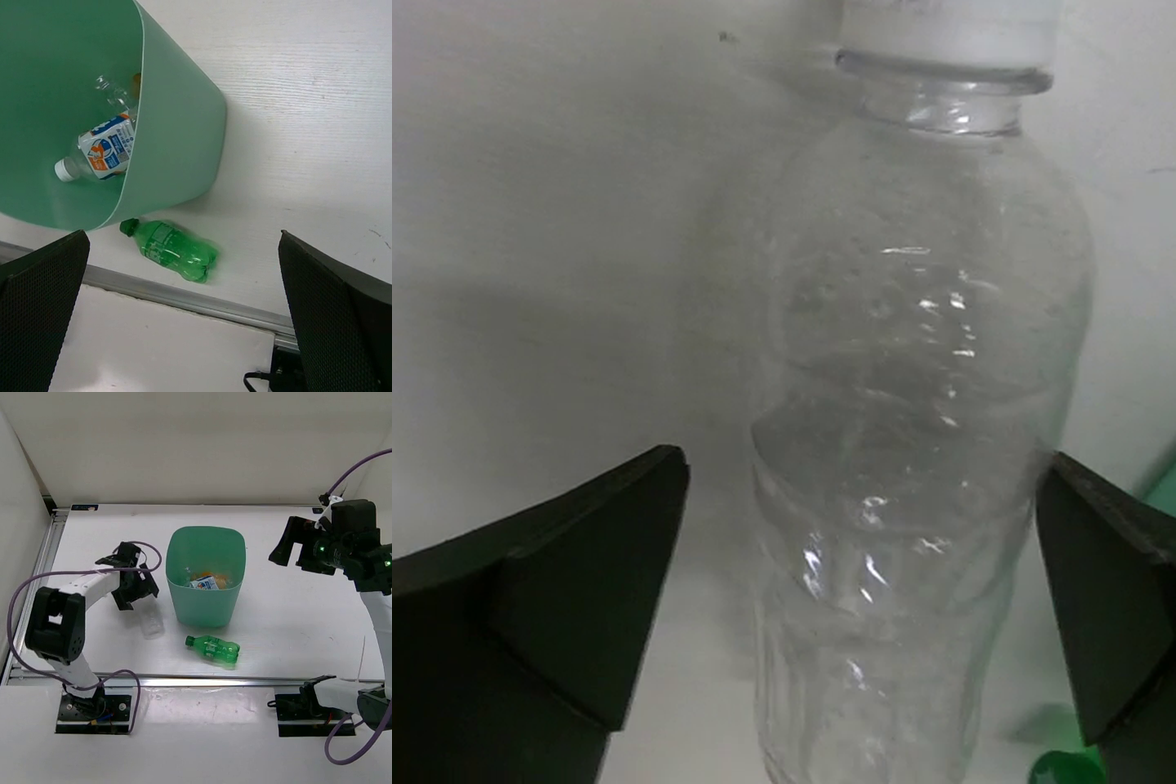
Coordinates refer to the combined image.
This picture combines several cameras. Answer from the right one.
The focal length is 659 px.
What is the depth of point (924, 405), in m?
0.16
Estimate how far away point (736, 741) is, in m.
0.25
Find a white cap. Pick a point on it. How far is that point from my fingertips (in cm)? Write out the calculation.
Where the fingertips would meet: pixel (855, 462), depth ≈ 14.9 cm
White cap: pixel (951, 22), depth ≈ 11.9 cm
Ahead = object depth − fingertip depth = 11.9 − 14.9 = -3.0 cm
Right of the fingertips ≈ 1.9 cm
Down from the fingertips ≈ -8.4 cm
Total distance = √(ahead² + right² + down²) = √((-3.0)² + 1.9² + (-8.4)²) = 9.1 cm
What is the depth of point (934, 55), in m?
0.12
